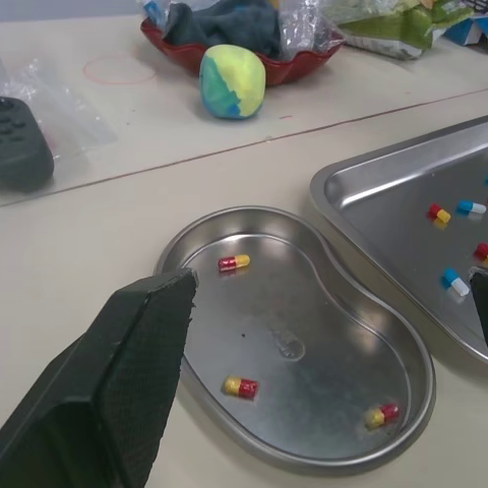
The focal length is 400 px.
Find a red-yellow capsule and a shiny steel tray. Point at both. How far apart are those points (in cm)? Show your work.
Red-yellow capsule: pixel (238, 261), depth ≈ 25.9 cm
Shiny steel tray: pixel (288, 322), depth ≈ 23.6 cm
Difference across the image ≈ 4.8 cm
Depth difference = 25.9 - 23.6 = 2.3 cm
Straight-line distance = √(difference across the image² + depth difference²) = √(4.8² + 2.3²) = 5.3 cm
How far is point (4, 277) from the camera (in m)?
0.233
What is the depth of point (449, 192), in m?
0.354
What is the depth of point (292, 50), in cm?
43.9
